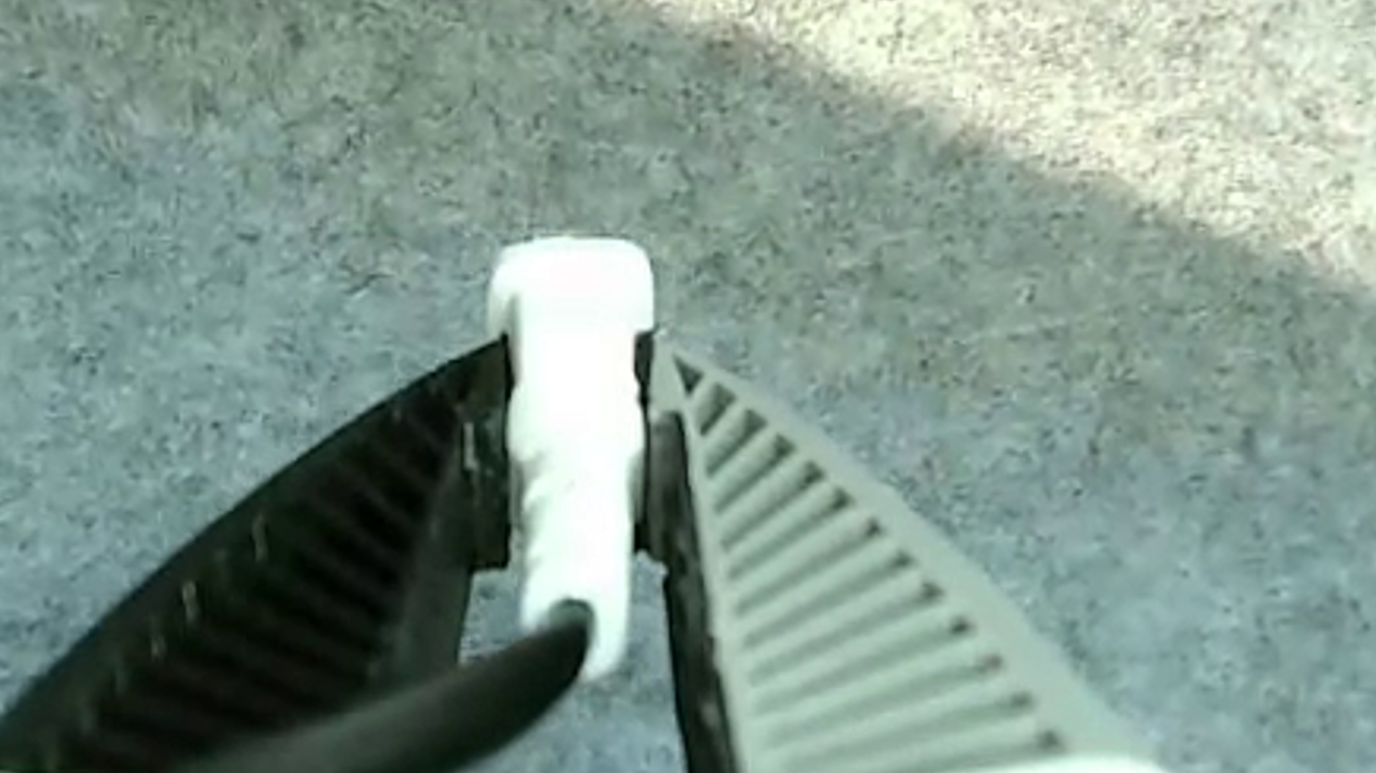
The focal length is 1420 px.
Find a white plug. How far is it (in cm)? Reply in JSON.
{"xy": [566, 452], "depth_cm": 12.0}
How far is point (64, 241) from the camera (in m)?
0.186
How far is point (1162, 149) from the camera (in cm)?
20.2
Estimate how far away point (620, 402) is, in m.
0.124
